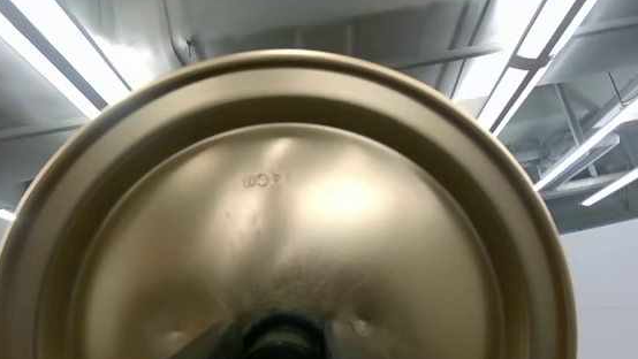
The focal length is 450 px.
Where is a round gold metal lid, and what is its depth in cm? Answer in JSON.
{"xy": [259, 182], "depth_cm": 14.5}
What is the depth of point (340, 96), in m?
0.145
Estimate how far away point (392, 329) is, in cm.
14.3
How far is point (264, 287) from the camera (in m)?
0.141
